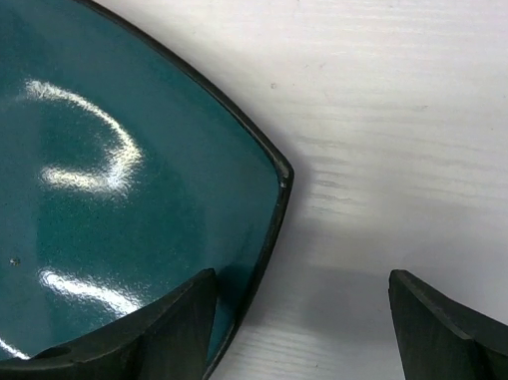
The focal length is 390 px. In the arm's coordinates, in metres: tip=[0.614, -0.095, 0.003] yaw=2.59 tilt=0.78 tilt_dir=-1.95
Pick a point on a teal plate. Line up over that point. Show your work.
Teal plate: pixel (130, 180)
Where the gripper would land: (307, 271)
Gap right in the image ≈ -0.069 m
Gap up in the image ≈ 0.037 m
Image right, in the arm's axes = (cos(yaw), sin(yaw)) = (cos(2.59), sin(2.59)) = (-0.852, 0.524)
Image up, in the arm's axes = (-sin(yaw), cos(yaw)) = (-0.524, -0.852)
Move = gap right × image right + gap up × image up = -0.069 × (-0.852, 0.524) + 0.037 × (-0.524, -0.852) = (0.039, -0.068) m
New position = tip + move = (0.614, -0.095) + (0.039, -0.068) = (0.653, -0.163) m
Distance to move = √(0.039² + (-0.068)²) = 0.078 m
Lined up to begin with (within 0.02 m)? 0.078 ≥ 0.02, so no
